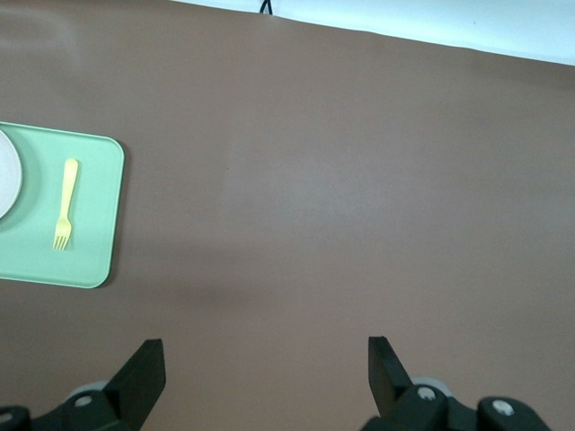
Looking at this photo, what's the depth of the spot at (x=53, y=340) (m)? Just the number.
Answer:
0.604
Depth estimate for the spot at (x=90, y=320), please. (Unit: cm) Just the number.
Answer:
60.8
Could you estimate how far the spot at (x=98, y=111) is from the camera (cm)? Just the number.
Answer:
60.7
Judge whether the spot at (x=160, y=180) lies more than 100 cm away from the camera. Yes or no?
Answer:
No
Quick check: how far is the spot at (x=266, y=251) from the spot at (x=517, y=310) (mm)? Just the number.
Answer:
494
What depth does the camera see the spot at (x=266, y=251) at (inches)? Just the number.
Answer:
24.8
